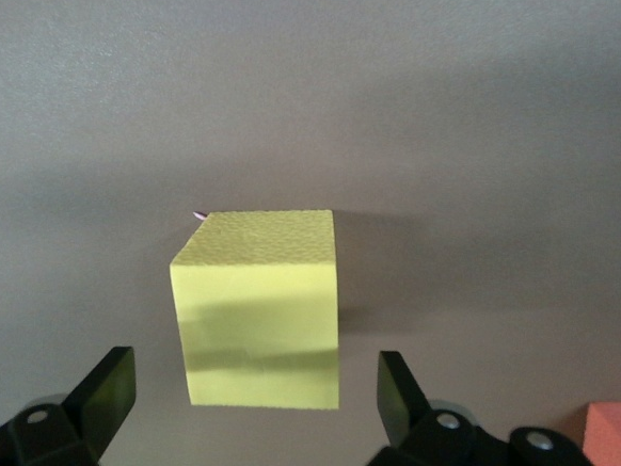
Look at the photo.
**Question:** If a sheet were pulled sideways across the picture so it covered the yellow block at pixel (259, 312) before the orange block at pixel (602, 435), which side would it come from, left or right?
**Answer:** Left.

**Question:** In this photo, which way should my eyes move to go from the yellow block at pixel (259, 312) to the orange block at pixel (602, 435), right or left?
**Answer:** Right.

